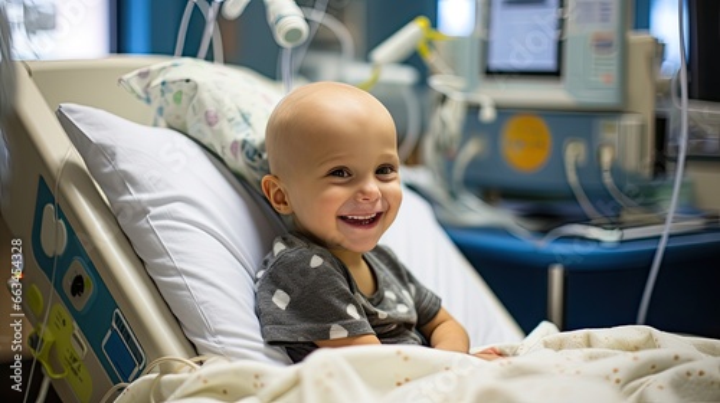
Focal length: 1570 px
Please report the distance between the lens and the white pillow near 185,225.
A. 1.83 m B. 3.62 m
A. 1.83 m
Set the gripper width for the short sleeve near 307,300: how wide is it?
A. 0.11 m B. 0.19 m
A. 0.11 m
